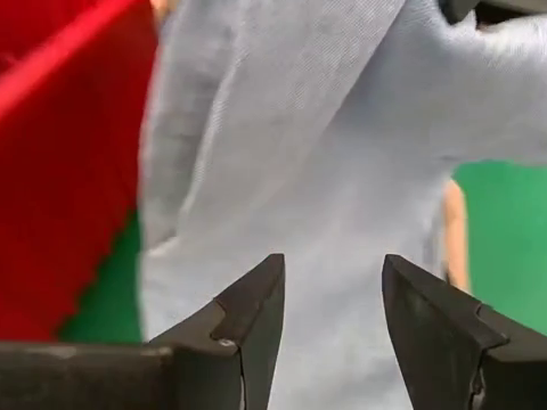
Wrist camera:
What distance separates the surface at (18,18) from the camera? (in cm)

41.7 centimeters

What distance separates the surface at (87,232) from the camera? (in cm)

32.9 centimeters

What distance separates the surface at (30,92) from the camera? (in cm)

21.8 centimeters

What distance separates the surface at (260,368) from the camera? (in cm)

7.5 centimeters

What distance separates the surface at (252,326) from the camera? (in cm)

6.6 centimeters

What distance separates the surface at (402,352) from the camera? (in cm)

8.5 centimeters

